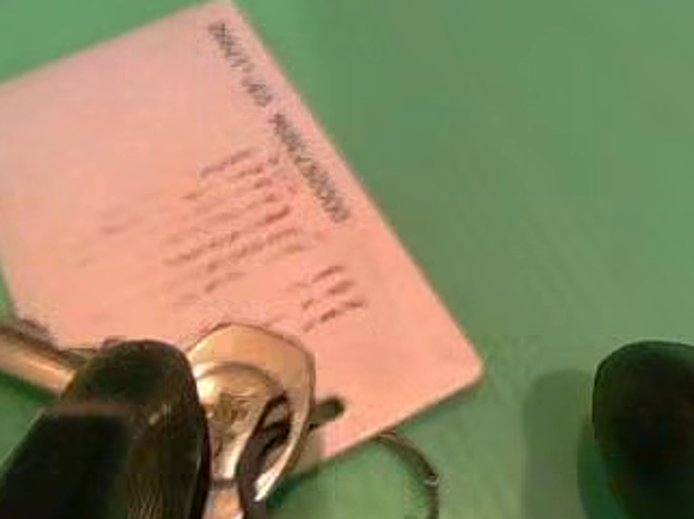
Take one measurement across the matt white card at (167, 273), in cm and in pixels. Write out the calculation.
Real span ≈ 4.7 cm
Edge pixels: (66, 343), (339, 156)
Apparent span = √((339 − 66)² + (343 − 156)²) = 331 px
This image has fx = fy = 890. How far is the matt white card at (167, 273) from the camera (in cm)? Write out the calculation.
Depth = focal length × real span ÷ apparent span = 890 × 4.7 ÷ 331 = 12.6 cm
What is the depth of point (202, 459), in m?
0.101
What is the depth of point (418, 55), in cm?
14.4
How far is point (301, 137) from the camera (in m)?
0.134
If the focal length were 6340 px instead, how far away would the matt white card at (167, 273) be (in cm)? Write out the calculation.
Depth = focal length × real span ÷ apparent span = 6340 × 4.7 ÷ 331 = 90.0 cm
